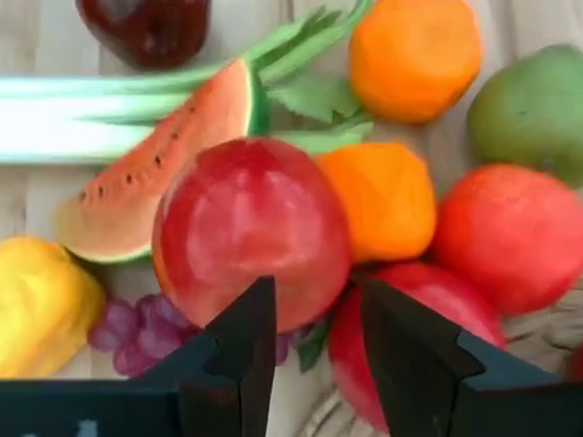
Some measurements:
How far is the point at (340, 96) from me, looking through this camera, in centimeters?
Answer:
roughly 25.6 centimeters
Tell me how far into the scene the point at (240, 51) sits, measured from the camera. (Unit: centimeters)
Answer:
roughly 28.4 centimeters
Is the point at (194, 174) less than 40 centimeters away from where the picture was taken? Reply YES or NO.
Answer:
YES
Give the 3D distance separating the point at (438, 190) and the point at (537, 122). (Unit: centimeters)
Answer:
roughly 6.9 centimeters
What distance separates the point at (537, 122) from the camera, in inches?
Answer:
roughly 8.0 inches
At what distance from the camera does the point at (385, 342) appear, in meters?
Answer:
roughly 0.089 meters
